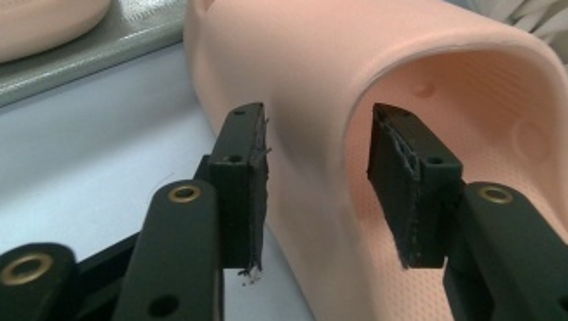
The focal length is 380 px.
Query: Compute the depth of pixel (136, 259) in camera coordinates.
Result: I'd estimate 2.3 in.
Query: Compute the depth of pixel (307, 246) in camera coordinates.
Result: I'd estimate 4.3 in.
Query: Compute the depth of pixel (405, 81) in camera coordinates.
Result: I'd estimate 6.1 in.
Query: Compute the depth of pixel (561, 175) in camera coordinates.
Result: I'd estimate 4.8 in.
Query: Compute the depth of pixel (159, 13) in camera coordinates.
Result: I'd estimate 7.5 in.
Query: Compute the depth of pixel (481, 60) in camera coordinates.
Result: I'd estimate 4.9 in.
